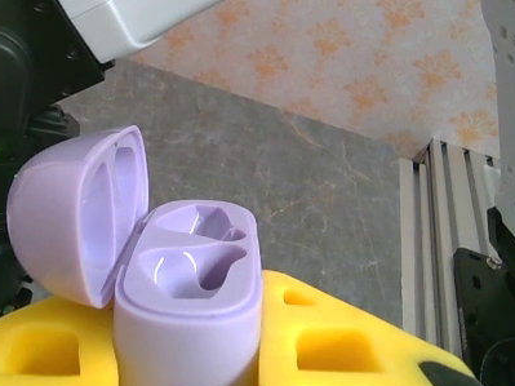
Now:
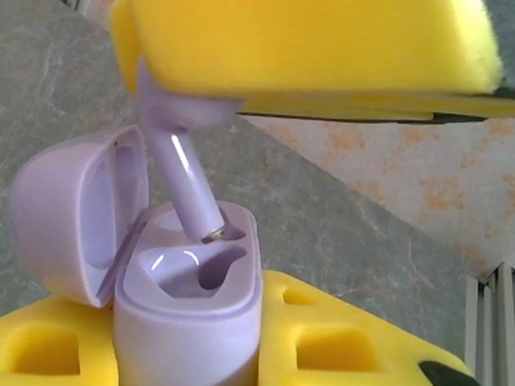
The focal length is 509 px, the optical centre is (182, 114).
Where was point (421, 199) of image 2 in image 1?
[349, 102]
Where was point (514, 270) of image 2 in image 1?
[443, 143]
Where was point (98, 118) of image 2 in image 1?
hidden
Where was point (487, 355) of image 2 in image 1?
[424, 226]
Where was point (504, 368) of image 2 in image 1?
[438, 231]
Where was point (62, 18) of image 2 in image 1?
out of view
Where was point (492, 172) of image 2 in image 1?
[403, 61]
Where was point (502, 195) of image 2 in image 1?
[417, 79]
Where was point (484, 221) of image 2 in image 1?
[408, 107]
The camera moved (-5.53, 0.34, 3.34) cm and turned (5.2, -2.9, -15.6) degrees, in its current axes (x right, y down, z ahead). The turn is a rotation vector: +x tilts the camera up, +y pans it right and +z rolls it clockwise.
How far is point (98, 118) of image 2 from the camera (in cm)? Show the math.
In image 1: hidden, so can't triangulate
Depth ≈ 56.4 cm
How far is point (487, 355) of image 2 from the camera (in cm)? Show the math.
In image 1: (424, 226)
Lens distortion: small
With the camera's turn undone = (424, 226) rotated by (-5.2, 2.9, 15.6) degrees = (416, 347)
Shift in x = 416 − 487 = -71 px
Pixels from centre = 416 − 182 = 234 px
Depth = (focal length × move right − pixels from centre × move ahead) / shift = (509 × (-5.53) − 234 × 3.34) / (-71) = (-2814.77 − 781.56) / (-71) = -3596.33 / (-71) = 50.7 cm
